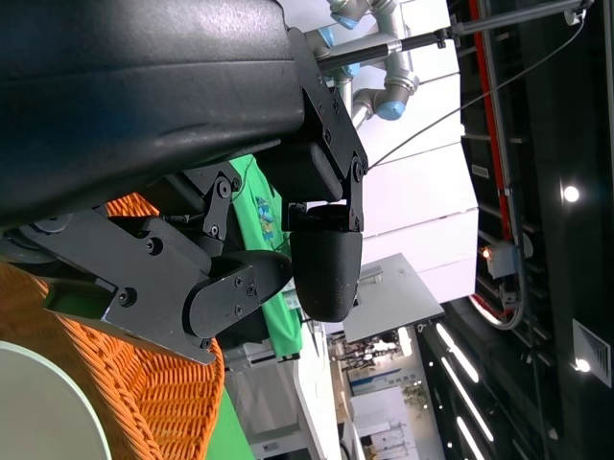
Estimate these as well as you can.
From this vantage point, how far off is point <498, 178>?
The distance from the camera to point <498, 178> is 3.84 meters.
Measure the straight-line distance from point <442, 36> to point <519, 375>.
Going straight from point <442, 36> to point <519, 375> covers 4.64 meters.
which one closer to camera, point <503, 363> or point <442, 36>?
Looking at point <503, 363> and point <442, 36>, what sits nearer the lens is point <442, 36>.
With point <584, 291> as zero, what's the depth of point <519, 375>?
The range offset of point <519, 375> beyond point <584, 291> is 1.14 meters.
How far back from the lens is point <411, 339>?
From where the picture was taken, point <411, 339> is about 4.43 meters away.
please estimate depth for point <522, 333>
Along the camera's viewing axis, point <522, 333> is 4.31 meters out.
